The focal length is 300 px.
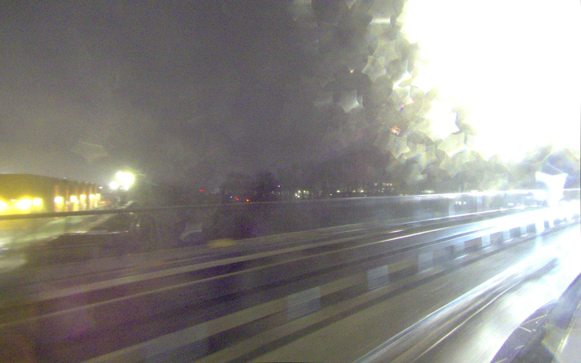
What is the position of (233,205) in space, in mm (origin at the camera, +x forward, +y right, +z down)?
(5704, -1012, 501)

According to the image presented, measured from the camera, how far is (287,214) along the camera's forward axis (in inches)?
262

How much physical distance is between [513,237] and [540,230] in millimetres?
2231

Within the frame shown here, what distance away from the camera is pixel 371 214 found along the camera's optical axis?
8394 mm

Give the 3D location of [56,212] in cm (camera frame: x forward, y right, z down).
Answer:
(395, -302, 43)

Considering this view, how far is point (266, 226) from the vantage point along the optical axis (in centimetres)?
7979

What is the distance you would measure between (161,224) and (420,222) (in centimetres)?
836

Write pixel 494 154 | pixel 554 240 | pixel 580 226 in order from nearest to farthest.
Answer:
pixel 554 240 < pixel 580 226 < pixel 494 154

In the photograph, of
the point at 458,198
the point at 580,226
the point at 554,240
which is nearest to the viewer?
the point at 554,240

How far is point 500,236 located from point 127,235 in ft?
233

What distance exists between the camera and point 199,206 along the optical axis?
17.3ft

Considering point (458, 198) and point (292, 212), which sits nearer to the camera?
point (292, 212)

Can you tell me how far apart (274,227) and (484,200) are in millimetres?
66366

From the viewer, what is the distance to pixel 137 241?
58.1 m

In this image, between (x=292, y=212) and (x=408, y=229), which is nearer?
(x=292, y=212)

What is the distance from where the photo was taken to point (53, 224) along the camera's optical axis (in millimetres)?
4032

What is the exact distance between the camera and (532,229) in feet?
28.8

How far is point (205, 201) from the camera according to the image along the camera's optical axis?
17.4ft

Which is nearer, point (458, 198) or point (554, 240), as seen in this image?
point (554, 240)

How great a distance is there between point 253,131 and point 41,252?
43122 mm

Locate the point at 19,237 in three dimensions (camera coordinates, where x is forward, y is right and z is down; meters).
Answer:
(3.76, -3.34, 0.72)

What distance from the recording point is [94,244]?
36398 millimetres

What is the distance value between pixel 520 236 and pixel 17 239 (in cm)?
1008
